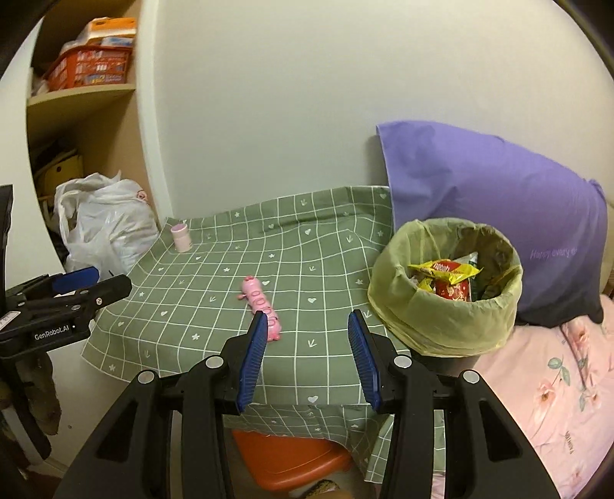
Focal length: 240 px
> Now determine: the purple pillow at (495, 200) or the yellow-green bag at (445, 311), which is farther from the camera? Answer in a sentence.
In terms of distance to the camera, between the purple pillow at (495, 200) and the yellow-green bag at (445, 311) the larger belongs to the purple pillow.
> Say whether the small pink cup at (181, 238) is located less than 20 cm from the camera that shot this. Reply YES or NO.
NO
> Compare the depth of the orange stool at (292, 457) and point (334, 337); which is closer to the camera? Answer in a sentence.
The orange stool at (292, 457) and point (334, 337) differ in depth, and the closer of them is point (334, 337).
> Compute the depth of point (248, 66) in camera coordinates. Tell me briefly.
The z-distance from the camera to point (248, 66) is 41.4 cm.
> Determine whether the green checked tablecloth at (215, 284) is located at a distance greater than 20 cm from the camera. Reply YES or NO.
YES
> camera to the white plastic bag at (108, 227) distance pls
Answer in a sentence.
The white plastic bag at (108, 227) lies at roughly 39.1 cm from the camera.
